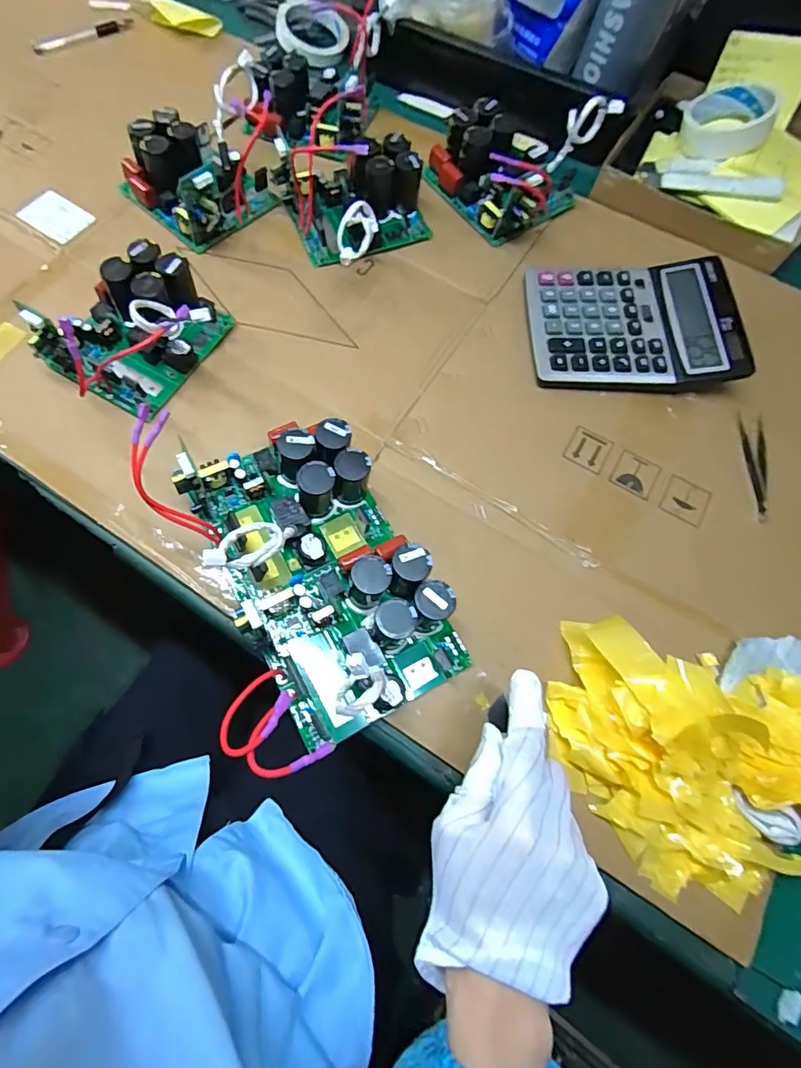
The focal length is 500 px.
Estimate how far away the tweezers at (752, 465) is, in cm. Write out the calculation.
Opposite edges: (740, 416), (760, 519)
Actual span across the view ~ 9.4 cm
Apparent span = sqrt((760 - 740)**2 + (519 - 416)**2) = 105 px
Depth = focal length * actual span / apparent span = 500 * 9.4 / 105 = 44.8 cm
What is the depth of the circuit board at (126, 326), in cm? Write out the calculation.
Opposite edges: (45, 365), (187, 258)
Actual span across the view ~ 16.0 cm
Apparent span = sqrt((187 - 45)**2 + (365 - 258)**2) = 178 px
Depth = focal length * actual span / apparent span = 500 * 16.0 / 178 = 44.9 cm
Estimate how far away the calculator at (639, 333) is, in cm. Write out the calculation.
Opposite edges: (528, 334), (742, 318)
Actual span across the view ~ 20.8 cm
Apparent span = sqrt((742 - 528)**2 + (334 - 318)**2) = 215 px
Depth = focal length * actual span / apparent span = 500 * 20.8 / 215 = 48.4 cm
